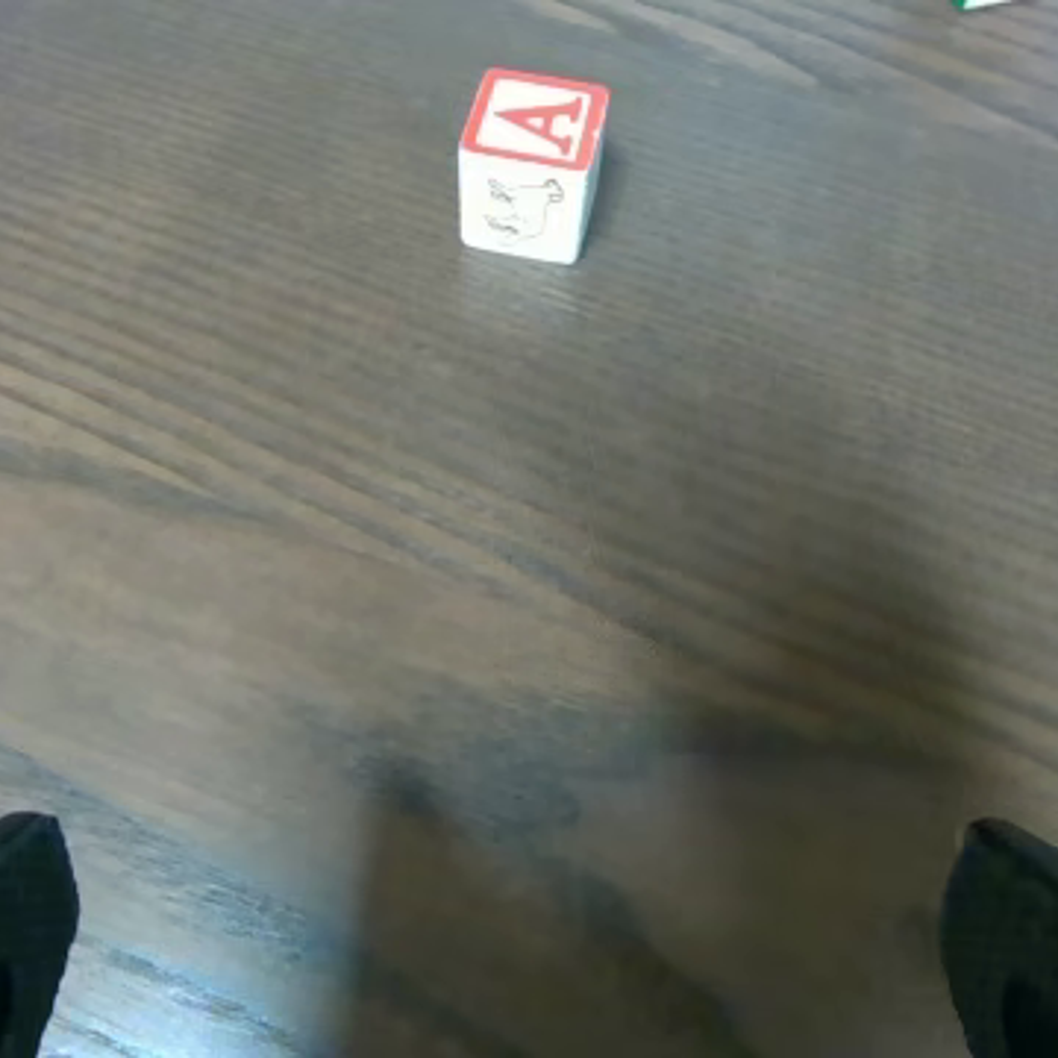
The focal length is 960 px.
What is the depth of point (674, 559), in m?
0.204
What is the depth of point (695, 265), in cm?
24.1
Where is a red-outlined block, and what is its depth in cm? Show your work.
Pixel: (536, 119)
Edges: (473, 107), (601, 129)
Size in the image = √((601 − 473)² + (129 − 107)²) = 130 px
True size ≈ 3.0 cm
Depth = focal length × true size ÷ size in the image = 960 × 3.0 ÷ 130 = 22.2 cm
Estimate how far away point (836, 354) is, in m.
0.230
